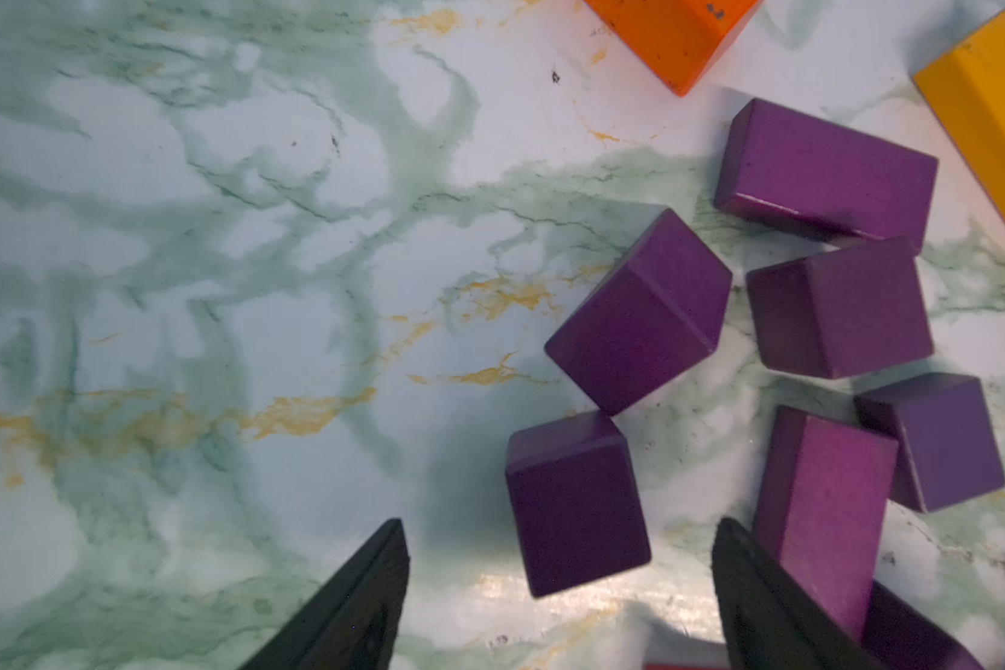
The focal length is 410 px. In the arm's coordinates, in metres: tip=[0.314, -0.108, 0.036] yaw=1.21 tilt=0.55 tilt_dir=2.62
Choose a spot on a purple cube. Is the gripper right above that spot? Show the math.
Purple cube: pixel (581, 492)
Spot straight below the gripper: (552, 539)
Gap right in the picture ≈ 0.007 m
Gap up in the picture ≈ 0.010 m
Picture right, in the arm's axes = (cos(yaw), sin(yaw)) = (cos(1.21), sin(1.21)) = (0.353, 0.936)
Picture up, in the arm's axes = (-sin(yaw), cos(yaw)) = (-0.936, 0.353)
Move = gap right × picture right + gap up × picture up = 0.007 × (0.353, 0.936) + 0.010 × (-0.936, 0.353) = (-0.007, 0.010) m
New position = tip + move = (0.314, -0.108) + (-0.007, 0.010) = (0.307, -0.098) m
Length of the move = √((-0.007)² + 0.010²) = 0.012 m
Lined up (within 0.02 m)? 0.012 < 0.02, so yes
